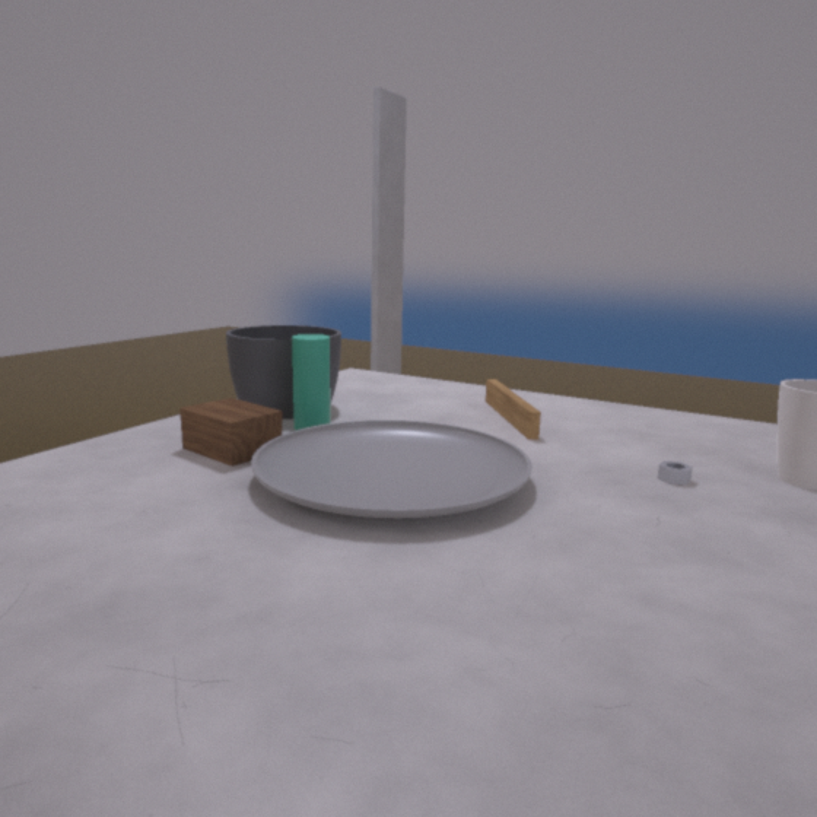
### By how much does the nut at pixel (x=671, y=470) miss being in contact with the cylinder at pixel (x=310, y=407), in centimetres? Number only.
26

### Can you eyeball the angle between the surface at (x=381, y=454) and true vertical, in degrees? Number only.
90

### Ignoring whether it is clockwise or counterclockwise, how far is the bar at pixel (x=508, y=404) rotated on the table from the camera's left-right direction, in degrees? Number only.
81

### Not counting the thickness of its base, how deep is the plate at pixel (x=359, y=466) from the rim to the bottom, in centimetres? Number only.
1

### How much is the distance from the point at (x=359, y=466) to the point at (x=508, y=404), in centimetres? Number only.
19

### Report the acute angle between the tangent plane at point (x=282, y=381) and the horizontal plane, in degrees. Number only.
82

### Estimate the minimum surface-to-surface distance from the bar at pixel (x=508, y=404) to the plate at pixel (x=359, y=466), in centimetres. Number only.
5

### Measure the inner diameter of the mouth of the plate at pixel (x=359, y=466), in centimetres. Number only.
18

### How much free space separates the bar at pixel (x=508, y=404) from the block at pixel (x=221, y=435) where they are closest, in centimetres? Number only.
20

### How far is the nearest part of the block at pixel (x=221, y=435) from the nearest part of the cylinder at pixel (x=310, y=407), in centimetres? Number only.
4

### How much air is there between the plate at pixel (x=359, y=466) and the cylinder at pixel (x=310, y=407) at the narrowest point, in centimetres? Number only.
3

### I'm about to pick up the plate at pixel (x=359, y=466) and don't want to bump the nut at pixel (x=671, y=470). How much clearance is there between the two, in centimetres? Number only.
9

